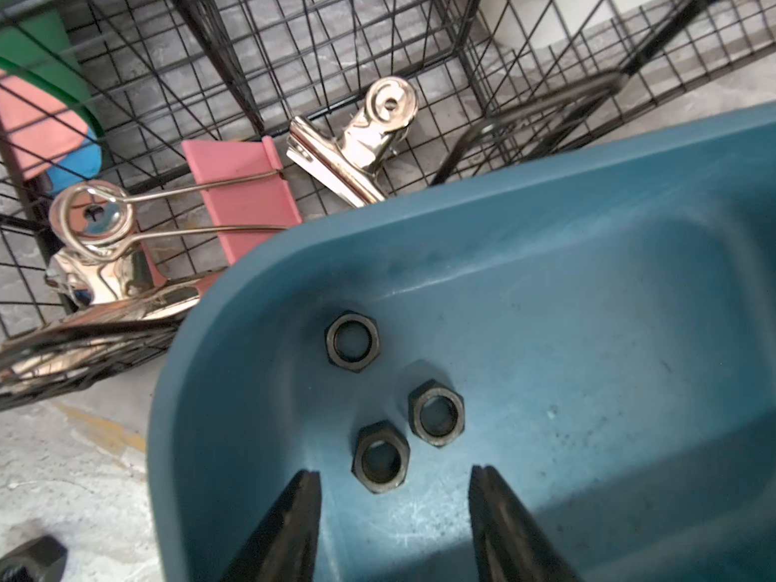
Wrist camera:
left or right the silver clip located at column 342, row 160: left
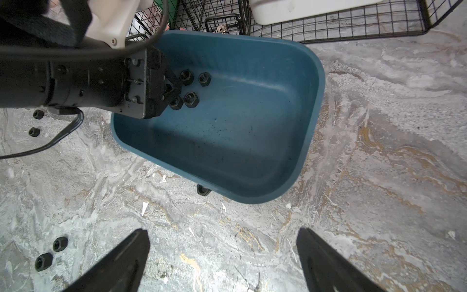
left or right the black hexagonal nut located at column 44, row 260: left
